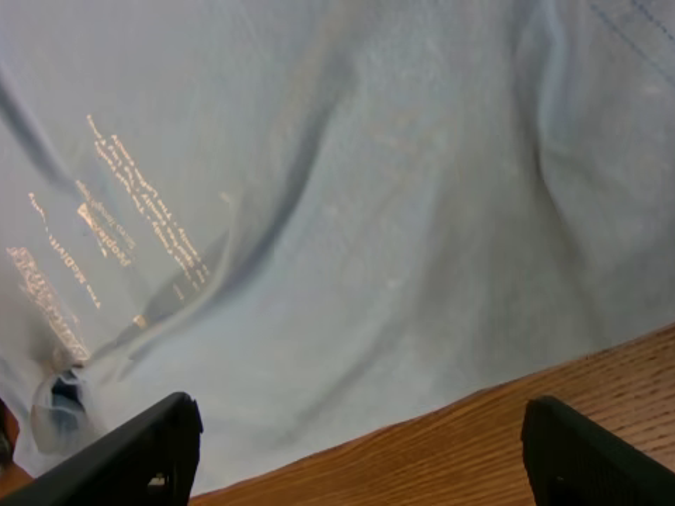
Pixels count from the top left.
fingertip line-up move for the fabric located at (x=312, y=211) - 0.8 inches to the left, then 0.2 inches up
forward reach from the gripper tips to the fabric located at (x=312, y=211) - 4.6 inches
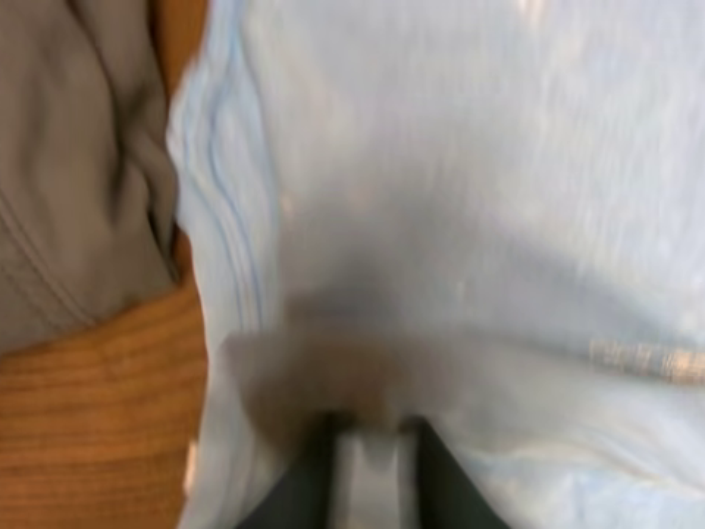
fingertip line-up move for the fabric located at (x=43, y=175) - 3.4 inches to the left, then 1.5 inches up
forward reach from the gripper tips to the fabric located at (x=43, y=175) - 2.0 inches
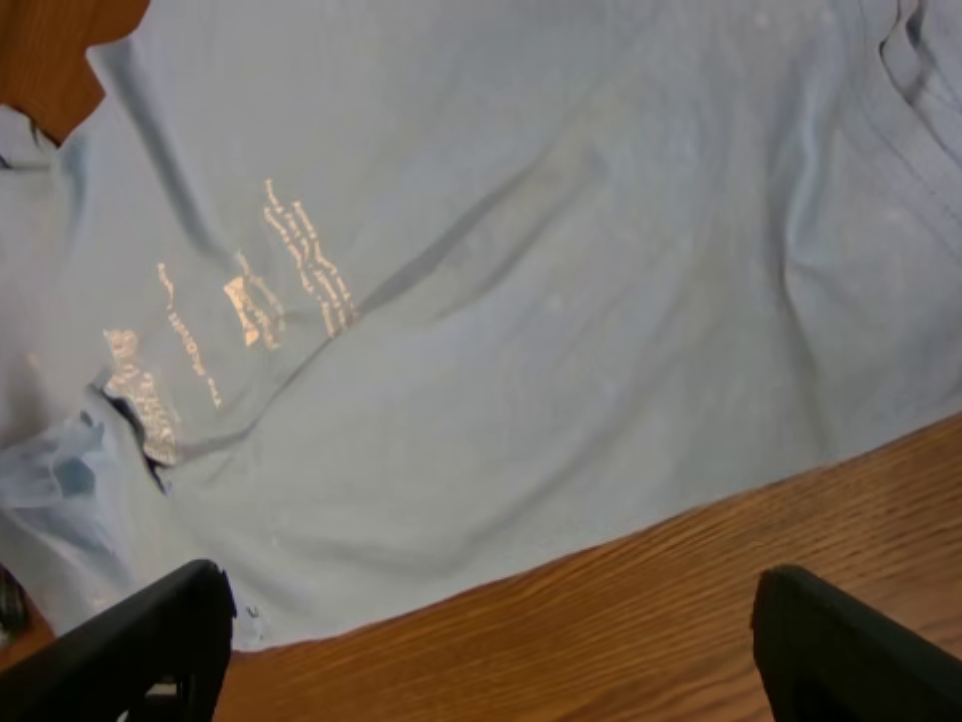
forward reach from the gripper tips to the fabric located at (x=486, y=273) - 7.4 inches
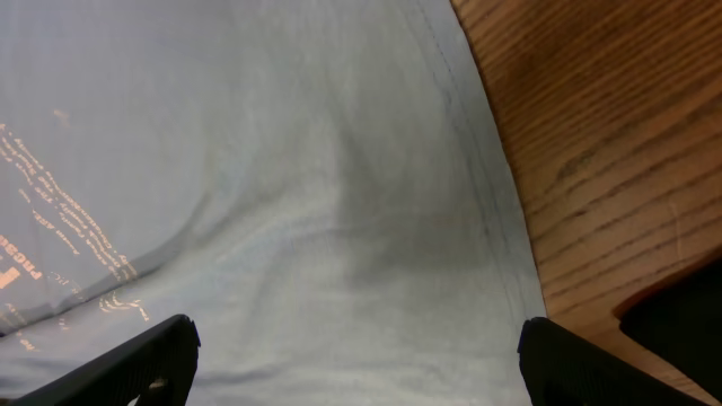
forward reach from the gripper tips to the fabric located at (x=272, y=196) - 3.9 inches
